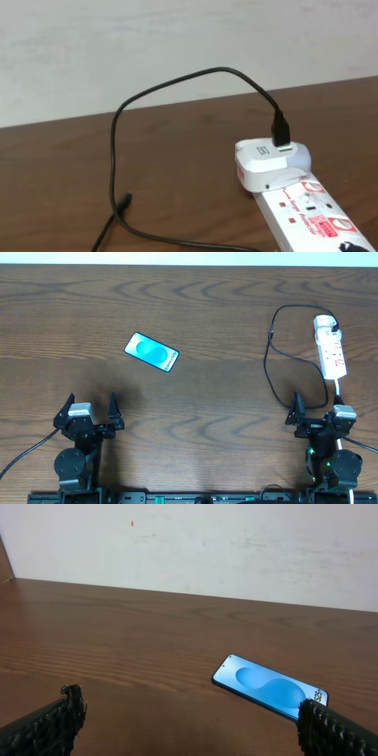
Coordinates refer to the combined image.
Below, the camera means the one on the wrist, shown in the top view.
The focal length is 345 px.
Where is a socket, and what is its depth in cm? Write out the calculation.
Pixel: (305, 217)
Edge pixels: (282, 250), (341, 208)
Apparent span = √((341 - 282)² + (250 - 208)²) = 72 px
Physical span ≈ 6.2 cm
Distance from the camera = focal length × physical span / apparent span = 345 × 6.2 / 72 = 29.7 cm
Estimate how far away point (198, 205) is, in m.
0.37
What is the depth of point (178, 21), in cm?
53.3
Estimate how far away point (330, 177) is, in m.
0.38
